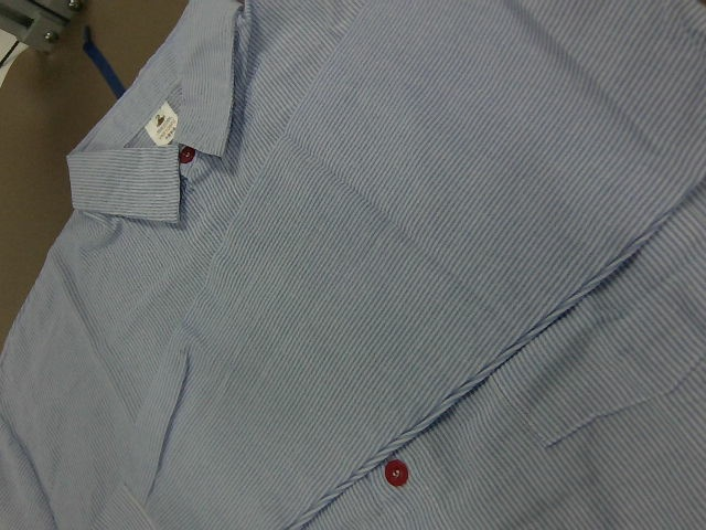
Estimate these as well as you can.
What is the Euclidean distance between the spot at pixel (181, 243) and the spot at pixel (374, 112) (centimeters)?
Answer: ~15.4 centimeters
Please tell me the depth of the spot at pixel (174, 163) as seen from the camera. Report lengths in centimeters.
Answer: Depth: 34.1 centimeters.
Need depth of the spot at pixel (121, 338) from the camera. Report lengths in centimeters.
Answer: About 35.5 centimeters.
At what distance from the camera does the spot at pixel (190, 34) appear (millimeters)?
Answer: Estimated at 342 millimeters.
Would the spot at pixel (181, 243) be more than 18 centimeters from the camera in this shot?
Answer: Yes
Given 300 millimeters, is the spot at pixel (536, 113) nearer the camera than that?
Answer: Yes
